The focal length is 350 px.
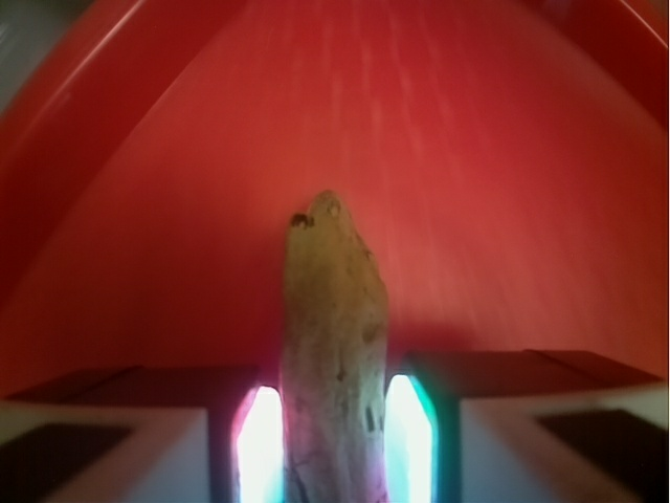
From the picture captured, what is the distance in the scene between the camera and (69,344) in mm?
96
